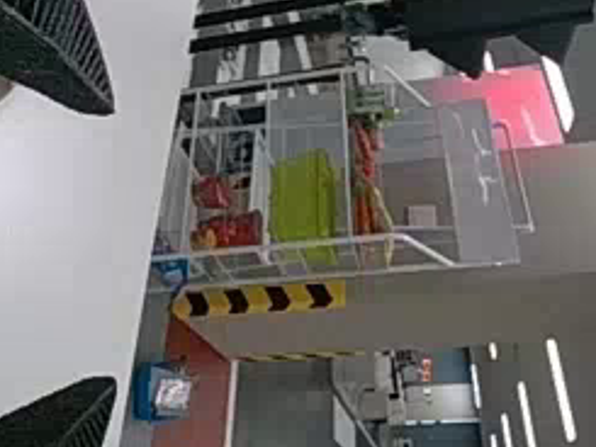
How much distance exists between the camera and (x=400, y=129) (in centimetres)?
247.9

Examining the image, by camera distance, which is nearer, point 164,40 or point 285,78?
point 164,40

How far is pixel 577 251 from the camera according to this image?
2.115 m

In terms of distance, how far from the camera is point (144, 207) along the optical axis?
599mm

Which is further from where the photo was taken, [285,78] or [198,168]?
[198,168]

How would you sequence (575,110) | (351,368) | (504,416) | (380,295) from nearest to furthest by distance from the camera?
1. (380,295)
2. (575,110)
3. (351,368)
4. (504,416)

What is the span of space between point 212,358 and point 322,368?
3.159 m

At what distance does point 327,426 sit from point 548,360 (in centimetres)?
292.0

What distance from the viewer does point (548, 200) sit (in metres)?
2.272

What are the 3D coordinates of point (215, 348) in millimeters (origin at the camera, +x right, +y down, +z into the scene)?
(-454, 694, 2918)

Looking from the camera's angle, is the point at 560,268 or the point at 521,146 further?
the point at 521,146

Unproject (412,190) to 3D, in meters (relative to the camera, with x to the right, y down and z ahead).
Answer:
(0.540, -0.153, 2.474)

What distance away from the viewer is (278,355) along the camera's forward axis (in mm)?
2993

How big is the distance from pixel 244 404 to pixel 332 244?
2138mm

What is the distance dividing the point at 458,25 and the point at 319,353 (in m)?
1.786

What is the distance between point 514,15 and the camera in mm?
2027

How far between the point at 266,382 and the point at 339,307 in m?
1.740

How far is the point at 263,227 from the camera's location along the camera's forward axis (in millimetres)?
1812

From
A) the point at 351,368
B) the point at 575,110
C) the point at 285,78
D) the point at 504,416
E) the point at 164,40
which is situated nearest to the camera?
the point at 164,40

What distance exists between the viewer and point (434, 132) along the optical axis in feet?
8.090

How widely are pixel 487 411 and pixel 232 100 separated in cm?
1023.8

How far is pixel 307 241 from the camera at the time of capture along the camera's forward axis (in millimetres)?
1613

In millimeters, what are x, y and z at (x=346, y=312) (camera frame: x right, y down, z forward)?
(226, 411, 2420)
